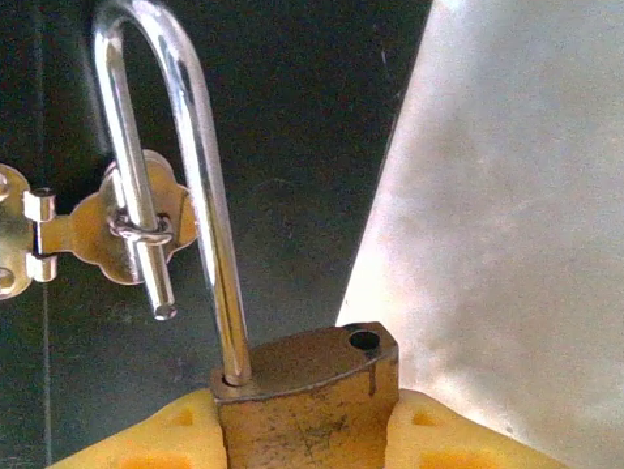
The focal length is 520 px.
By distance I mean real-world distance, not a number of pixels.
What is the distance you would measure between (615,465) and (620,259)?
3.3 centimetres

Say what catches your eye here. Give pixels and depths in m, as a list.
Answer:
- brass padlock (310,409): 0.081 m

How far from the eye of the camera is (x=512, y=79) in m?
0.090

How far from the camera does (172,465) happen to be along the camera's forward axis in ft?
0.228

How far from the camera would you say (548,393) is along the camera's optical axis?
90mm

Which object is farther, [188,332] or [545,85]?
[188,332]

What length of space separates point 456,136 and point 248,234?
0.048 meters

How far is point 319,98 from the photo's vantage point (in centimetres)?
10.5

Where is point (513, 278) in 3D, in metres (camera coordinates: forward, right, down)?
(0.094, 0.036, 0.008)

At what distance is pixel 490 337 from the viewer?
0.099 meters

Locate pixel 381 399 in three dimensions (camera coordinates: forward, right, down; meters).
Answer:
(0.091, 0.012, 0.029)

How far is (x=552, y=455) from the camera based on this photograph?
0.091m

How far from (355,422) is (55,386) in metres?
0.066

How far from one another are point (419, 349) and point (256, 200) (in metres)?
0.048

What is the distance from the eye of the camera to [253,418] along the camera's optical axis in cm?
7.9

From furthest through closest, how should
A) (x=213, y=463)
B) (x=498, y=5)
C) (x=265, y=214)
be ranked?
(x=265, y=214) > (x=498, y=5) > (x=213, y=463)

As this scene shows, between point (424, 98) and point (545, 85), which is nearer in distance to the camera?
point (545, 85)

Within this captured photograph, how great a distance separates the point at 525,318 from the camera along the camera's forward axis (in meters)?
0.093
